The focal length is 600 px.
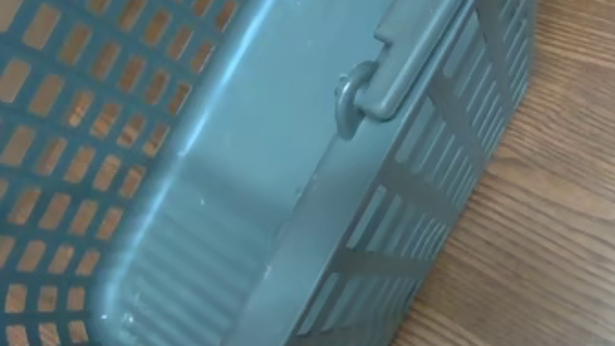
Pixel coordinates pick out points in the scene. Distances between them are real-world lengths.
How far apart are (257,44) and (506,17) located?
0.920ft

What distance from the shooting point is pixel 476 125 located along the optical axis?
0.959 feet

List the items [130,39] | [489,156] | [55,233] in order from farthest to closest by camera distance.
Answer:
[55,233] > [130,39] > [489,156]

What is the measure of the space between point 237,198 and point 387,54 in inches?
13.11

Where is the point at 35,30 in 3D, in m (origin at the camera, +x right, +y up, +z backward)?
(-0.148, 0.079, -0.364)

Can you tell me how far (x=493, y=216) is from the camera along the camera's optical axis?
39.7 cm

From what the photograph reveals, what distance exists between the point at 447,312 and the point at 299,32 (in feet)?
0.80

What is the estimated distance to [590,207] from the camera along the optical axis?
369 millimetres

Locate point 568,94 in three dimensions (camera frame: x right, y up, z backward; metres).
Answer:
(0.180, 0.055, -0.391)

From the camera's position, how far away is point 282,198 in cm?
45.5

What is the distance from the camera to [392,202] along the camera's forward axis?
228 mm

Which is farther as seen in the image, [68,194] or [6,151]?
[68,194]

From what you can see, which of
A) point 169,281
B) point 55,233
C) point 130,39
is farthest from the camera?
point 169,281

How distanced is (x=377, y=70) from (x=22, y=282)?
37.5 centimetres

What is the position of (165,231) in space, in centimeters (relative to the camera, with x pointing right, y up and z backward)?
(-10.9, -4.7, -49.4)

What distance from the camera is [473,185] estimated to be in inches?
14.78

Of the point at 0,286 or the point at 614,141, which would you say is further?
the point at 0,286

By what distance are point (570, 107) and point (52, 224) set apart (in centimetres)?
36.6

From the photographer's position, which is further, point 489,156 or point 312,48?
point 312,48

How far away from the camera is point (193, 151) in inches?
19.59

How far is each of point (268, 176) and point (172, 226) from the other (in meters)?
0.09

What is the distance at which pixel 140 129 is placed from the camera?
462 millimetres

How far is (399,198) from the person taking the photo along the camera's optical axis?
232 millimetres
